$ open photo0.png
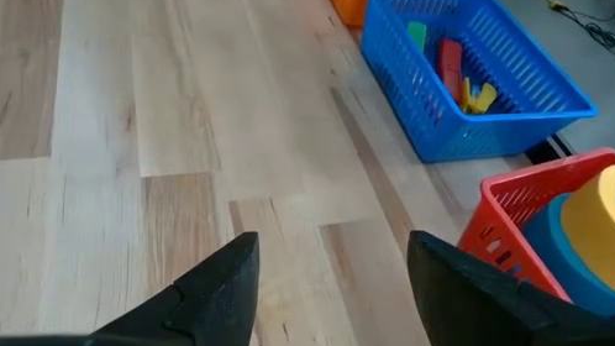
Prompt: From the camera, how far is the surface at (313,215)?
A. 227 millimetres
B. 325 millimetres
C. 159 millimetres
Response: A. 227 millimetres

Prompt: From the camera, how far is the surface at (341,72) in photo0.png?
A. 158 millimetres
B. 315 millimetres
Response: B. 315 millimetres

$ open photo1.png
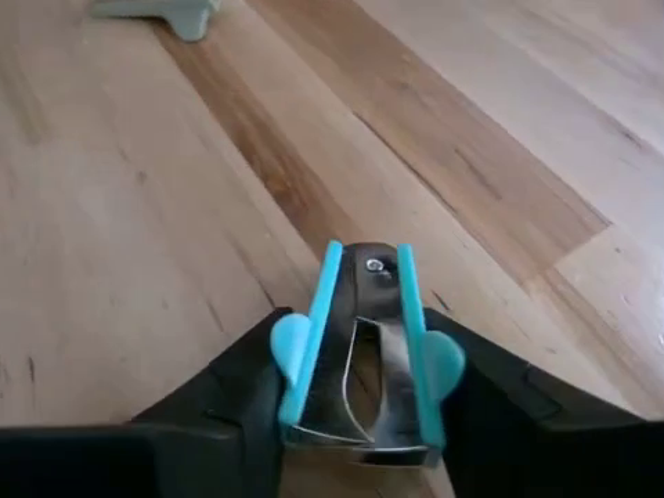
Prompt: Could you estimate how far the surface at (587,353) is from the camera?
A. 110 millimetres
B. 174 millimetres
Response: A. 110 millimetres

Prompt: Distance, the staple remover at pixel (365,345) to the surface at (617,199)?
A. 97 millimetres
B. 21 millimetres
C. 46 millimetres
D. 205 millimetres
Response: A. 97 millimetres

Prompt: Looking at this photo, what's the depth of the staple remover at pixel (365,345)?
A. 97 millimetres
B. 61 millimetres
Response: A. 97 millimetres

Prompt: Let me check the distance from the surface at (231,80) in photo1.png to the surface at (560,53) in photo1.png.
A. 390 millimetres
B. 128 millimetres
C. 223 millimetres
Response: B. 128 millimetres

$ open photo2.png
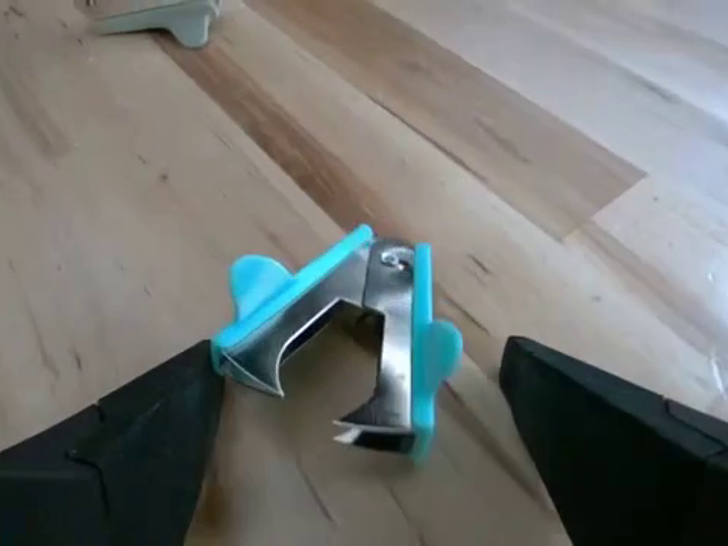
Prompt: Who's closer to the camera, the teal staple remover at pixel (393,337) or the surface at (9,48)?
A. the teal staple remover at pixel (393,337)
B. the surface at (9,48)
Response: A. the teal staple remover at pixel (393,337)

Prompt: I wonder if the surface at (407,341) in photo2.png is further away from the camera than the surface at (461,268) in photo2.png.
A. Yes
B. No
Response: B. No

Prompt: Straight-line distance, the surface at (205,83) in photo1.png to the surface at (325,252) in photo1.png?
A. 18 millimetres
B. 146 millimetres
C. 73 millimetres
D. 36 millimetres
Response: C. 73 millimetres

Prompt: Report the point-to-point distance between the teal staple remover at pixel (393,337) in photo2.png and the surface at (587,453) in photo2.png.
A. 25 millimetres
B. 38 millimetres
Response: B. 38 millimetres

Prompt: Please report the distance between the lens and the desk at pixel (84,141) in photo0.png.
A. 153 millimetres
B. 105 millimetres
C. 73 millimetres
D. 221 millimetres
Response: D. 221 millimetres

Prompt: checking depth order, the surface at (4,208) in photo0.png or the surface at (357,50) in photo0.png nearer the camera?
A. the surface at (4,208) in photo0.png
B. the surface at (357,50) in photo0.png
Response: A. the surface at (4,208) in photo0.png

